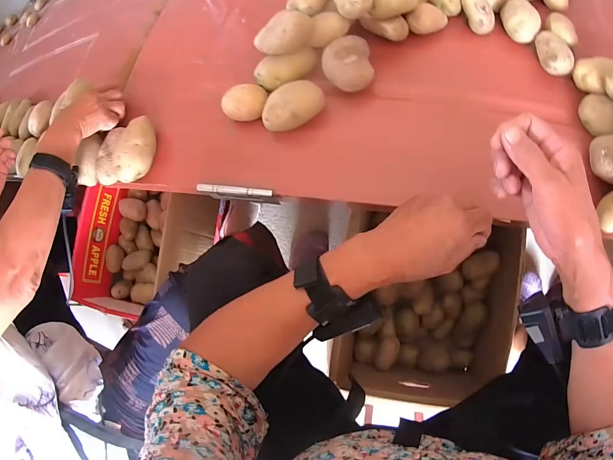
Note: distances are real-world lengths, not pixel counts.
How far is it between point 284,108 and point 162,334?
0.332 meters

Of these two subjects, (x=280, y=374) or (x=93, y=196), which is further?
(x=93, y=196)

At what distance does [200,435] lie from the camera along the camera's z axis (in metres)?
0.229

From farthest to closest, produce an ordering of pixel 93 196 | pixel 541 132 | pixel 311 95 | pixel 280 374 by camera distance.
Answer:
pixel 93 196, pixel 280 374, pixel 311 95, pixel 541 132

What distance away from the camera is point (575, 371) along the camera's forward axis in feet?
0.767

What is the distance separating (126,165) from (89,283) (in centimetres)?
47.4

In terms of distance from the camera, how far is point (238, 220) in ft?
2.677

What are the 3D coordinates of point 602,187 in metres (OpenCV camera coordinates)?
(0.360, -0.052, 0.313)

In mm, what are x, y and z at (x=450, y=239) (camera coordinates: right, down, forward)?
(124, 8, 283)

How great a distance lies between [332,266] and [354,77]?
0.223 m

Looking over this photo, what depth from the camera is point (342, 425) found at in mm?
438

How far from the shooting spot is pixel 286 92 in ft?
1.278

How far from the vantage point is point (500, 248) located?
568 mm

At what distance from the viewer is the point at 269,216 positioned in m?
0.853

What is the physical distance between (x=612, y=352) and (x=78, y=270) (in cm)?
94.1

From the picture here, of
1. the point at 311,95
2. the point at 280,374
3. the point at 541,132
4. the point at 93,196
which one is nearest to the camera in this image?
the point at 541,132

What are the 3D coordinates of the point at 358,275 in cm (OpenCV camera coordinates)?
(4.4, 3.9, 29.4)

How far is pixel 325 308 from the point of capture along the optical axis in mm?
297

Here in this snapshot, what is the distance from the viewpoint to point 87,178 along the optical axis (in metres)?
0.467

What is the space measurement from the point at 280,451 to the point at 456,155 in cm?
47.4

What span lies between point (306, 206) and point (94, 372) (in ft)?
1.900

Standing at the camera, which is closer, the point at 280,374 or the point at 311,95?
the point at 311,95
